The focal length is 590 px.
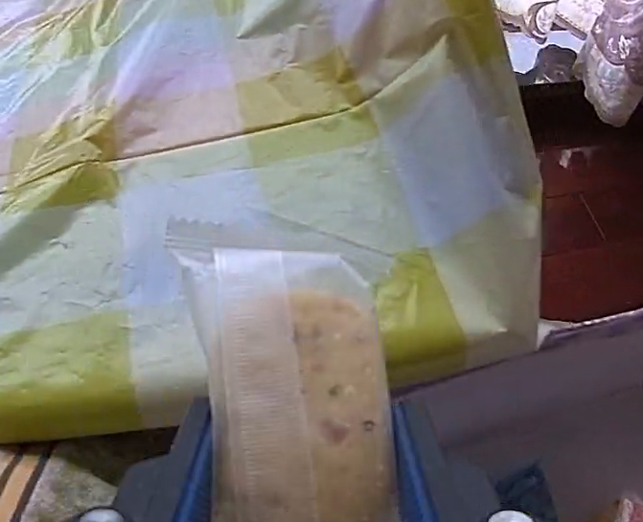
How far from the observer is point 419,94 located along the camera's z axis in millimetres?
231

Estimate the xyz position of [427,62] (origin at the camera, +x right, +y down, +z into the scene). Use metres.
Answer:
(0.044, -0.081, 0.229)

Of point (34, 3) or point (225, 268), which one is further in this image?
point (34, 3)

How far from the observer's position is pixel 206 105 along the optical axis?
261 mm

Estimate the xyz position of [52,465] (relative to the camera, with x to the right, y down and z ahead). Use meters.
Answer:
(-0.092, 0.071, 0.179)

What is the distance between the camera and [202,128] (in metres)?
0.25

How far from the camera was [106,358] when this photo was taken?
19.2cm

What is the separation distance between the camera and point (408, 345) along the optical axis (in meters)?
0.20

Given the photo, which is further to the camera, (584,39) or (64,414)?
(584,39)

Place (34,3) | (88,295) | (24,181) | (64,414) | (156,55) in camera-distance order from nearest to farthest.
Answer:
(64,414)
(88,295)
(24,181)
(156,55)
(34,3)

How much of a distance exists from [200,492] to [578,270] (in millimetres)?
1027

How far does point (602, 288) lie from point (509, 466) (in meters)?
0.80

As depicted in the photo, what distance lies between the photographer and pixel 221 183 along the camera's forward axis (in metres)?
0.24

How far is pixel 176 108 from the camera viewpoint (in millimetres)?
260

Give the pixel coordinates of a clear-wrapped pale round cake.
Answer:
(301, 406)

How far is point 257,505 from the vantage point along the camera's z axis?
10.0cm

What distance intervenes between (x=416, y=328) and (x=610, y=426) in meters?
0.19

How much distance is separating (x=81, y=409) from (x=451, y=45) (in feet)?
0.64
